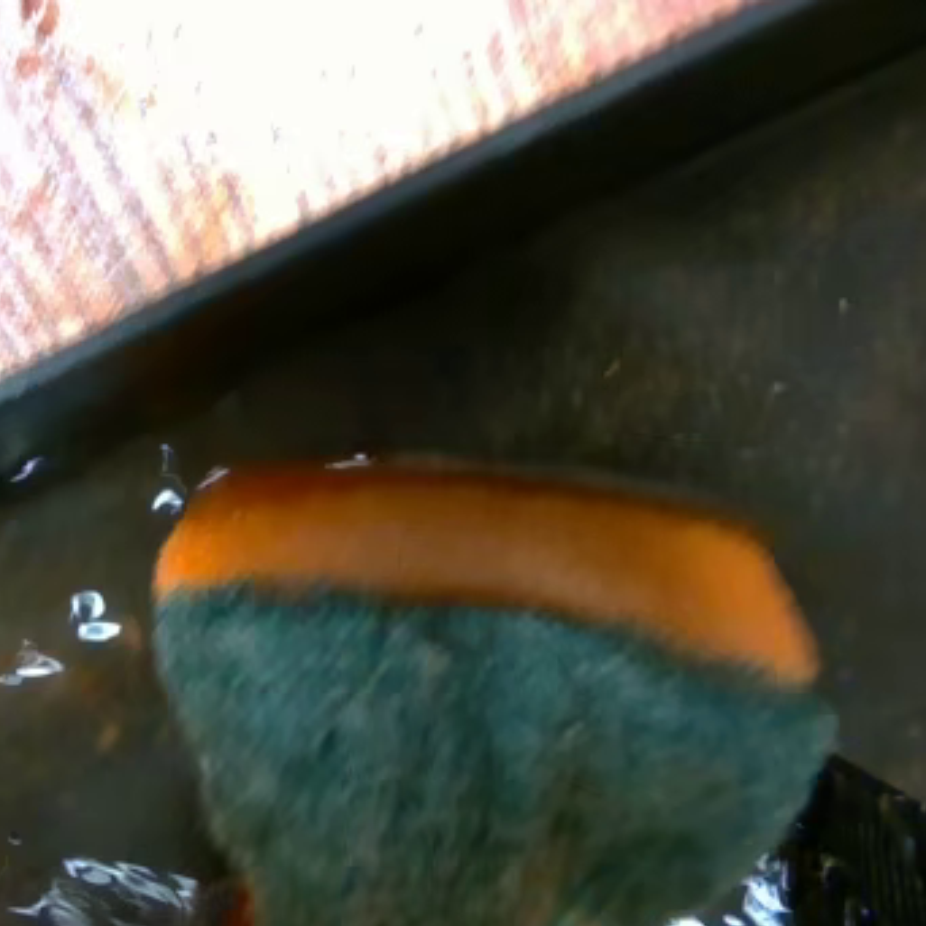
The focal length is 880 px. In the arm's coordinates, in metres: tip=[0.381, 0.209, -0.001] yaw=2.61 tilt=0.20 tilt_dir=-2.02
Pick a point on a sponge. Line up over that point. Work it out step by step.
Sponge: at (488, 659)
Where the gripper would land: (335, 768)
Error right in the picture ~ 0.013 m
Error up in the picture ~ 0.027 m
Picture right, in the arm's axes = (cos(yaw), sin(yaw)) = (cos(2.61), sin(2.61)) = (-0.862, 0.507)
Picture up, in the arm's axes = (-sin(yaw), cos(yaw)) = (-0.507, -0.862)
Move = error right * picture right + error up * picture up = 0.013 * (-0.862, 0.507) + 0.027 * (-0.507, -0.862) = (-0.025, -0.017) m
New position = tip + move = (0.381, 0.209) + (-0.025, -0.017) = (0.356, 0.192) m
Distance to move = sqrt((-0.025)**2 + (-0.017)**2) = 0.030 m
Lined up already (within 0.02 m)? 0.030 >= 0.02, so no
